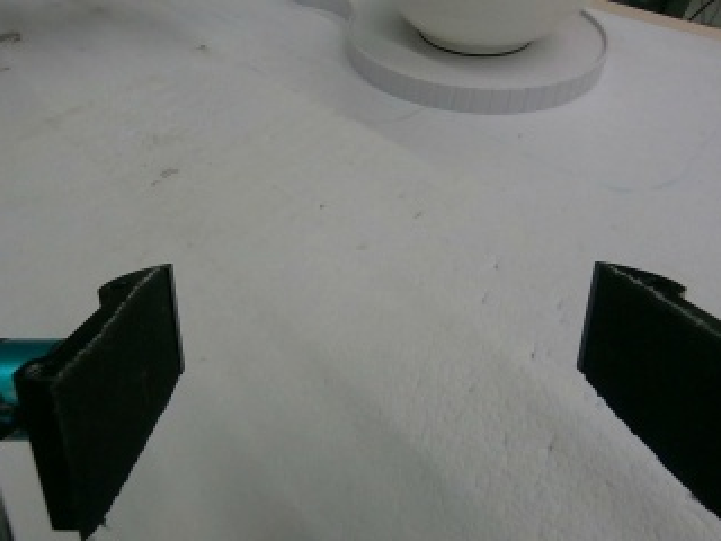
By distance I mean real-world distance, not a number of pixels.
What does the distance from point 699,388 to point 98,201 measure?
0.235 m

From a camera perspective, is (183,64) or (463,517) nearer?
(463,517)

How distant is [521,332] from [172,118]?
8.67 inches

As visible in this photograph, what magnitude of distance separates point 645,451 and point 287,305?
0.125 metres

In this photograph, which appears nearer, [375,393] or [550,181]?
[375,393]

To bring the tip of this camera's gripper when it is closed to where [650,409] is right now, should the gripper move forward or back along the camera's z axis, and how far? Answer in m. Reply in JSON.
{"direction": "back", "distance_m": 0.027}

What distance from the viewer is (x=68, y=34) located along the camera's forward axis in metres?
0.354

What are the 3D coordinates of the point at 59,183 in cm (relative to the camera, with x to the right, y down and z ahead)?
(-15.0, -4.3, 23.4)

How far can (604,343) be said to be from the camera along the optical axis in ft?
0.318

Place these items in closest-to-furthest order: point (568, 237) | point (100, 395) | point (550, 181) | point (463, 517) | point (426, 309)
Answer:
1. point (100, 395)
2. point (463, 517)
3. point (426, 309)
4. point (568, 237)
5. point (550, 181)

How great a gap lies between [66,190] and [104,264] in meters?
0.062

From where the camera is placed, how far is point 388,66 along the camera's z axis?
0.290 metres

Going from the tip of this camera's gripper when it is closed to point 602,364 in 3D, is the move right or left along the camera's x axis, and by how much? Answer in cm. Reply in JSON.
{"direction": "right", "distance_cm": 4.6}

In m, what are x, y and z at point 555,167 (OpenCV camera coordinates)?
(0.095, -0.050, 0.247)

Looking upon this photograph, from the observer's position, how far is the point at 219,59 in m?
0.325

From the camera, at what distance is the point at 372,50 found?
305 millimetres

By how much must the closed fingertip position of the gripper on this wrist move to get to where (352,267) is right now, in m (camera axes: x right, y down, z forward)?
(-0.005, -0.008, 0.087)

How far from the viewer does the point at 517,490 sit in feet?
0.469

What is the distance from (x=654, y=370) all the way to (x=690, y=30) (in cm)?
37.5

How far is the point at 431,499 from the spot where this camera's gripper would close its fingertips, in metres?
0.067

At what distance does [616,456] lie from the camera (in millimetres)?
151

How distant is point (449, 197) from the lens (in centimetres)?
23.1

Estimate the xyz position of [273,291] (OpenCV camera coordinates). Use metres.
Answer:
(-0.034, 0.008, 0.190)

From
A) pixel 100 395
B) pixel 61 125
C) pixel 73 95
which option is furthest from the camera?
pixel 73 95

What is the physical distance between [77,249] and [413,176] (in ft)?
0.514

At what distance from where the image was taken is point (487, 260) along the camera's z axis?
0.204 meters

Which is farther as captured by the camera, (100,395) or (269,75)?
(269,75)
